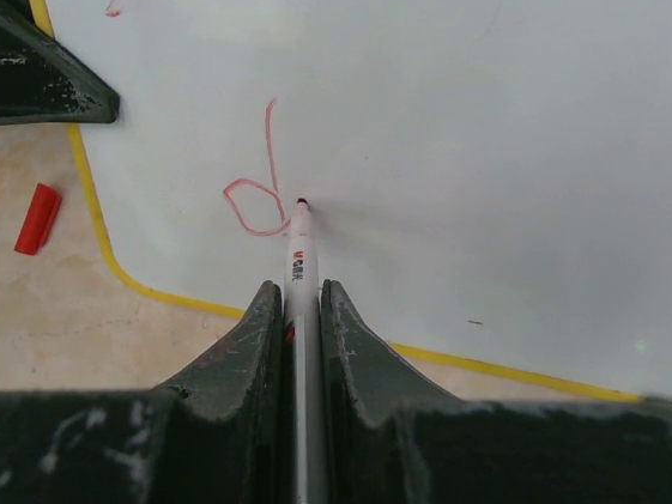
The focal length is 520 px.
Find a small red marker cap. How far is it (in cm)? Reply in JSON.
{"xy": [43, 208], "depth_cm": 30.0}
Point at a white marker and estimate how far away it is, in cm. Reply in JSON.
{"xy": [301, 319], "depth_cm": 12.6}
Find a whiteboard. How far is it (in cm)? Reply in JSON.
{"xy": [548, 91], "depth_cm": 15.9}
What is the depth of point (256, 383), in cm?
7.9
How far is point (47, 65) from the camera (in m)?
0.188
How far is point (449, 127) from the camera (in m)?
0.173
